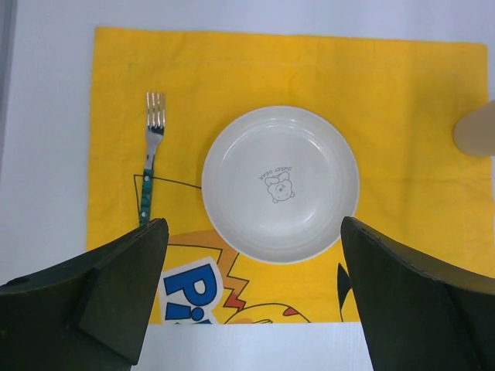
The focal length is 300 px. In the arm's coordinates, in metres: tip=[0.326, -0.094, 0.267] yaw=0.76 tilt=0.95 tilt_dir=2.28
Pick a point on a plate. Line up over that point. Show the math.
Plate: at (281, 179)
Where the gripper would land: (242, 215)
Gap right in the image: about 0.051 m
Gap up in the image: about 0.047 m
Image right, in the arm's axes = (cos(yaw), sin(yaw)) = (cos(0.76), sin(0.76)) = (0.725, 0.689)
Image up, in the arm's axes = (-sin(yaw), cos(yaw)) = (-0.689, 0.725)
Move = gap right * image right + gap up * image up = 0.051 * (0.725, 0.689) + 0.047 * (-0.689, 0.725) = (0.005, 0.069) m
Goal = tip + move = (0.326, -0.094) + (0.005, 0.069) = (0.331, -0.025) m
Distance to move = sqrt(0.005^2 + 0.069^2) = 0.069 m
Lined up before moving (within 0.02 m)? 0.069 >= 0.02, so no
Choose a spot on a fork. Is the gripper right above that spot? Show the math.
Fork: at (155, 100)
Where the gripper would land: (242, 215)
Gap right in the image: about -0.114 m
Gap up in the image: about 0.153 m
Image right, in the arm's axes = (cos(yaw), sin(yaw)) = (cos(0.76), sin(0.76)) = (0.725, 0.689)
Image up, in the arm's axes = (-sin(yaw), cos(yaw)) = (-0.689, 0.725)
Move = gap right * image right + gap up * image up = -0.114 * (0.725, 0.689) + 0.153 * (-0.689, 0.725) = (-0.188, 0.032) m
Goal = tip + move = (0.326, -0.094) + (-0.188, 0.032) = (0.138, -0.062) m
Distance to move = sqrt((-0.188)^2 + 0.032^2) = 0.191 m
Lined up (within 0.02 m)? 0.191 >= 0.02, so no
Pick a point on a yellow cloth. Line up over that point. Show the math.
Yellow cloth: at (396, 97)
Where the gripper would land: (242, 215)
Gap right in the image: about 0.213 m
Gap up in the image: about 0.162 m
Image right, in the arm's axes = (cos(yaw), sin(yaw)) = (cos(0.76), sin(0.76)) = (0.725, 0.689)
Image up, in the arm's axes = (-sin(yaw), cos(yaw)) = (-0.689, 0.725)
Move = gap right * image right + gap up * image up = 0.213 * (0.725, 0.689) + 0.162 * (-0.689, 0.725) = (0.043, 0.264) m
Goal = tip + move = (0.326, -0.094) + (0.043, 0.264) = (0.369, 0.170) m
Distance to move = sqrt(0.043^2 + 0.264^2) = 0.267 m
Lined up before moving (within 0.02 m)? 0.267 >= 0.02, so no
